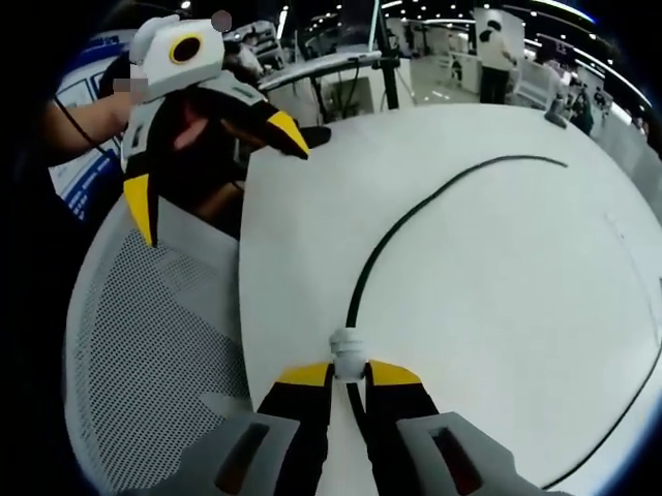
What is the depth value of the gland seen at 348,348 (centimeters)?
11.8 cm
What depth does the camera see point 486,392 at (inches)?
4.7 in
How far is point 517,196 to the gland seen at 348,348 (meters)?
0.289 m
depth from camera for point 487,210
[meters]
0.215 m
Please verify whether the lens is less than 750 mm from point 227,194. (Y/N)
Y
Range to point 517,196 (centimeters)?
21.7 cm
